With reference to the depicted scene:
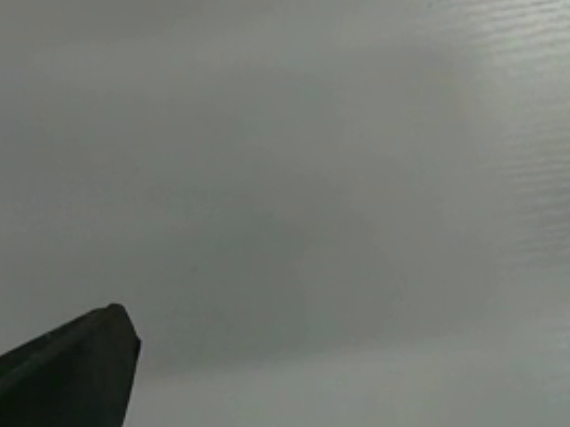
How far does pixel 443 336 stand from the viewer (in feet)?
0.93

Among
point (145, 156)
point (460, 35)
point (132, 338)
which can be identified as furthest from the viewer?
point (145, 156)

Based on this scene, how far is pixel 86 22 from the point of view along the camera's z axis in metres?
0.27

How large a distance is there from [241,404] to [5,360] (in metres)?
0.18

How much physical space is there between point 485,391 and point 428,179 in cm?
8.0

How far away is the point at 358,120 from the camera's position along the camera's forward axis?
268 mm

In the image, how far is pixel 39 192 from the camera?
0.29 meters

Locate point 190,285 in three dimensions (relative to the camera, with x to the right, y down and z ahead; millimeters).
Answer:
(-31, 24, 289)

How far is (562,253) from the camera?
27.2 centimetres

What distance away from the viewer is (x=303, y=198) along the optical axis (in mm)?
277

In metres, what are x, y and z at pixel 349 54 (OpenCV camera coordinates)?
(0.021, -0.050, 0.264)

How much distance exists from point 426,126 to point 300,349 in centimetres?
8.9

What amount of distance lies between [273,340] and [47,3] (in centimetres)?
13.0

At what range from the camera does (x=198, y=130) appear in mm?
275

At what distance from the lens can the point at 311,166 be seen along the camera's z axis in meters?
0.27

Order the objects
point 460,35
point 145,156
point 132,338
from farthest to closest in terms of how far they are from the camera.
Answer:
point 145,156 > point 460,35 > point 132,338

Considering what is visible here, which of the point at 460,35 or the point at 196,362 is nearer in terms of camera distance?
the point at 460,35

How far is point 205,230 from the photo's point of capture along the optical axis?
284 mm

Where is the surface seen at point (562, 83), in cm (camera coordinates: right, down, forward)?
(8.9, -4.2, 25.8)

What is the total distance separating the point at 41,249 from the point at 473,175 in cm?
14.5

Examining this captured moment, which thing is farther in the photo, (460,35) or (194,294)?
(194,294)

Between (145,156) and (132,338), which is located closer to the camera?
(132,338)

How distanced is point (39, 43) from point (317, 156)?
9.3cm
